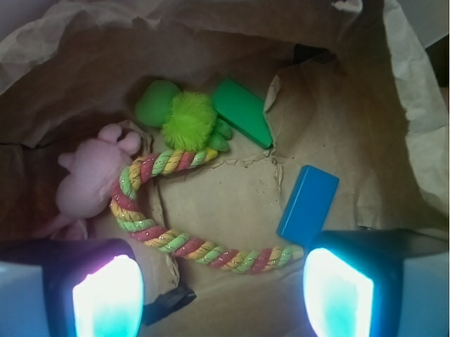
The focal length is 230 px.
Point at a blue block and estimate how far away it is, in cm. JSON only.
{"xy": [310, 201], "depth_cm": 18.6}
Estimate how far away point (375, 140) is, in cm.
17.4
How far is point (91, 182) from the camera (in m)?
0.17
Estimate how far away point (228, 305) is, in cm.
19.5
